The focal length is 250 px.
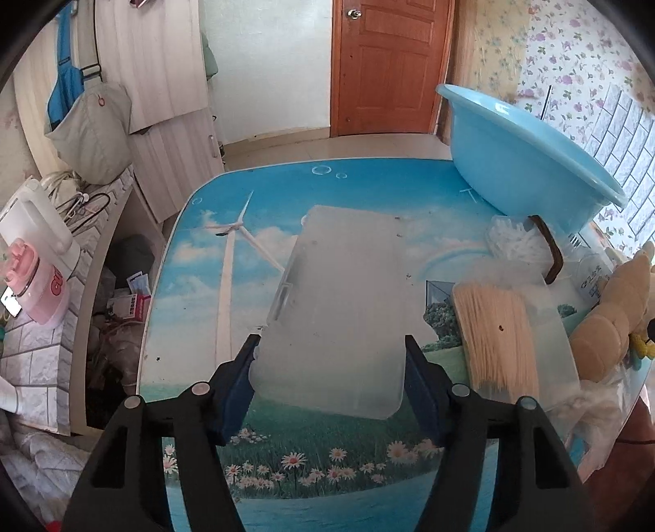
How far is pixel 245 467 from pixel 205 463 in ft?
0.195

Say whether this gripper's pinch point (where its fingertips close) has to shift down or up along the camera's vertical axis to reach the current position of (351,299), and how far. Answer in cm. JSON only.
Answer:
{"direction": "up", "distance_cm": 2.3}

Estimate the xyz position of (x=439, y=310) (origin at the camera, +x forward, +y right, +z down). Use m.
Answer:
(0.139, 0.065, 0.022)

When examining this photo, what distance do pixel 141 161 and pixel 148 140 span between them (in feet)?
0.265

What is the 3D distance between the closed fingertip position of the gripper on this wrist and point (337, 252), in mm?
47

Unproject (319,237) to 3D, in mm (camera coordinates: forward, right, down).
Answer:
(141, -5, -21)

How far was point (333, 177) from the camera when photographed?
227mm

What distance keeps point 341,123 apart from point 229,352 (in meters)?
1.698

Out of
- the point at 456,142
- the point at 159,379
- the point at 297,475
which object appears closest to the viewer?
the point at 297,475

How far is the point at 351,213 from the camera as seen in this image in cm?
15.4

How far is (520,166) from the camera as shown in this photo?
156 mm

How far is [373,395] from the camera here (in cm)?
9.1

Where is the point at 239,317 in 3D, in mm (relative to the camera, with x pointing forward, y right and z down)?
(136, -51, 25)

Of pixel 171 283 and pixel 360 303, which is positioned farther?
pixel 171 283

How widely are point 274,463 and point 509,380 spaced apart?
12.4 centimetres

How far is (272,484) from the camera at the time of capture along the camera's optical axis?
8.1cm

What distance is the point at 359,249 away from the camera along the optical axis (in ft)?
0.447

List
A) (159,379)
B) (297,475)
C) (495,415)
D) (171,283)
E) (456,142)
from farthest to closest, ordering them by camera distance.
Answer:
(456,142)
(171,283)
(159,379)
(297,475)
(495,415)

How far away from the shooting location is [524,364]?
104 millimetres

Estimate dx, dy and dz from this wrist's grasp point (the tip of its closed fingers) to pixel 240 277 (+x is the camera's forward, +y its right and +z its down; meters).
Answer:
(0.023, -0.056, -0.033)

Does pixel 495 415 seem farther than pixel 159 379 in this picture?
No

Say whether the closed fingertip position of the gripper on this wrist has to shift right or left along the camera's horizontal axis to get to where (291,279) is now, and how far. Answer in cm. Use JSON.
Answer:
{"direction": "left", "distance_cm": 1.8}

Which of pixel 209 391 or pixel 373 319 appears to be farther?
pixel 373 319

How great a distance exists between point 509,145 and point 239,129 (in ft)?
4.981

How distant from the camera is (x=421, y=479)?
81mm

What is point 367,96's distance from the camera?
1.335 m

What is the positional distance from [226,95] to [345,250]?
4.827 feet
